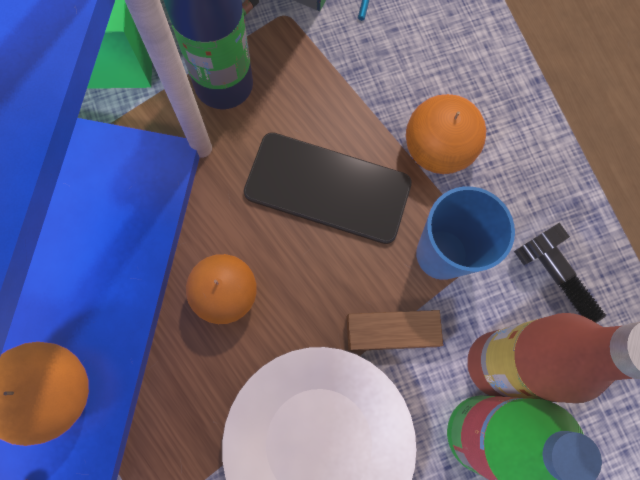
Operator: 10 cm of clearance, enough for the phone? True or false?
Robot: true
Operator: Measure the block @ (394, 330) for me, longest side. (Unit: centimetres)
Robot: around 8.4 cm
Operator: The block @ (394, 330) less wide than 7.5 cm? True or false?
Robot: true
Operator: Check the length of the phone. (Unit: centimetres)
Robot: around 15.1 cm
